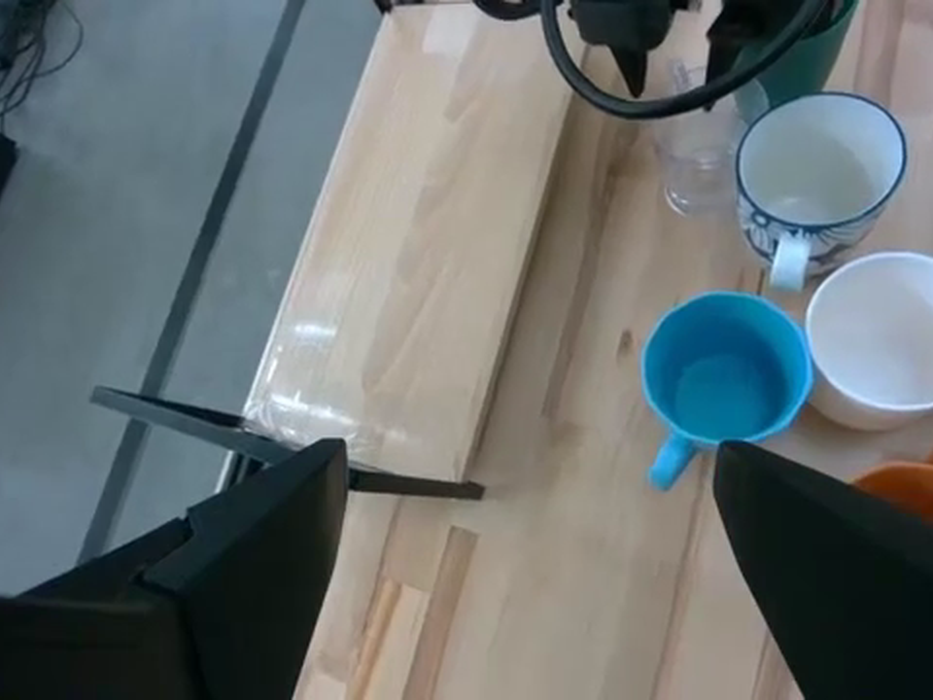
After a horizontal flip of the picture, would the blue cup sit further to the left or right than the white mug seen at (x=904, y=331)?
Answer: right
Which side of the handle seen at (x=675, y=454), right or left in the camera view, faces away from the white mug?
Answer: left
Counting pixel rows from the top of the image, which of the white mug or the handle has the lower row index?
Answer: the white mug
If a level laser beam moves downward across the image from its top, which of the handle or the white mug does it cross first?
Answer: the white mug
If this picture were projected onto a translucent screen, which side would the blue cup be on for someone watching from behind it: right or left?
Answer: left
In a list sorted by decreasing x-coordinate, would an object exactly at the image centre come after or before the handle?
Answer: after
